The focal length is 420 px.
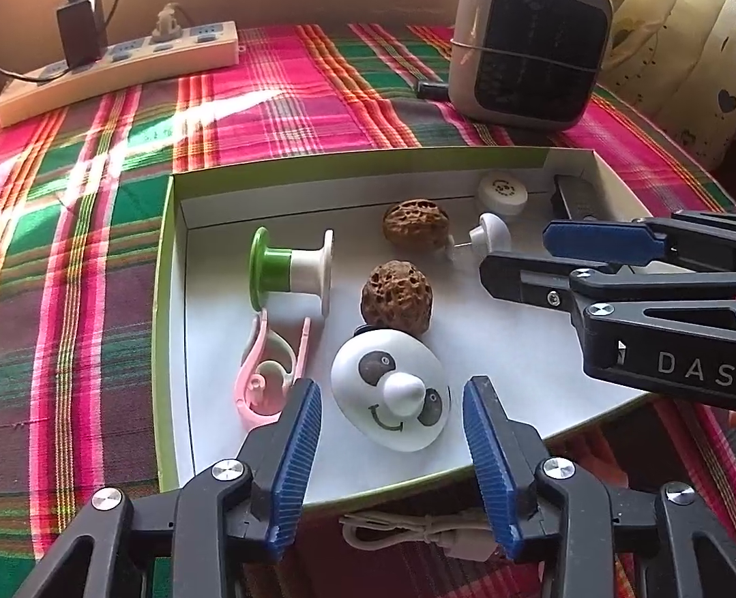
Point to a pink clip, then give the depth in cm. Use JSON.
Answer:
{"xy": [271, 368], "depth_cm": 14.0}

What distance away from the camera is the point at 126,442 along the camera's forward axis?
0.13 m

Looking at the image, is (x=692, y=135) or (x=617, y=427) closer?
(x=617, y=427)

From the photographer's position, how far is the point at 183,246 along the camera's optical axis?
18.1 centimetres

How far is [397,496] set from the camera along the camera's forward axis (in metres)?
0.11

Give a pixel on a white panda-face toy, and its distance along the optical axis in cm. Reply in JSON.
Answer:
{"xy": [391, 390], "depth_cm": 13.1}

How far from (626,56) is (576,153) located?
43.9 cm

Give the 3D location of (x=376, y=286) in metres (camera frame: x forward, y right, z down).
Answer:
(0.159, 0.003, -0.005)

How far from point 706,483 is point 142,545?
0.22 metres

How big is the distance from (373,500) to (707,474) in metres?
0.16

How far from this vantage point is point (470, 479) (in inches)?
5.42

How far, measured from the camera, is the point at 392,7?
45.9 cm

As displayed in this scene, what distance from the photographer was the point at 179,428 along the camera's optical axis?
0.412 feet

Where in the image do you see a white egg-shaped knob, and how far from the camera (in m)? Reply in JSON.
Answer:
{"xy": [490, 233], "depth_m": 0.182}

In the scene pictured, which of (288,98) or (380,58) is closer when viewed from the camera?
(288,98)

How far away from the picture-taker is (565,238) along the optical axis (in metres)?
0.17

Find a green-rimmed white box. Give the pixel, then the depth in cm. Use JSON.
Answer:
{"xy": [169, 337], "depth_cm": 13.7}

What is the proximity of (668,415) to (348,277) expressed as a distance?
0.551ft

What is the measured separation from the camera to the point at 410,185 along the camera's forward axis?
212mm

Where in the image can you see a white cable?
[425,535]

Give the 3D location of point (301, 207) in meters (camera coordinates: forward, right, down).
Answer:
(0.206, -0.033, -0.045)
